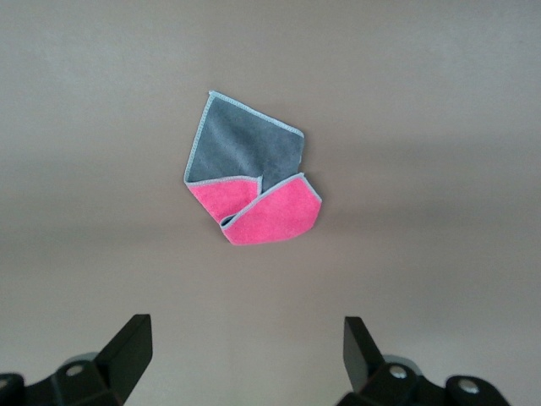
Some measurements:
[request] How much more must the gripper move forward for its fingers to be level with the towel at (241, 173)? Give it in mm. A rough figure will do.
[reply] 293 millimeters
[request] To line the hand up with the towel at (241, 173), how far left or right, and how far up or down? Give it in mm. A rough figure will do.
[reply] Left: 29 millimeters / up: 68 millimeters
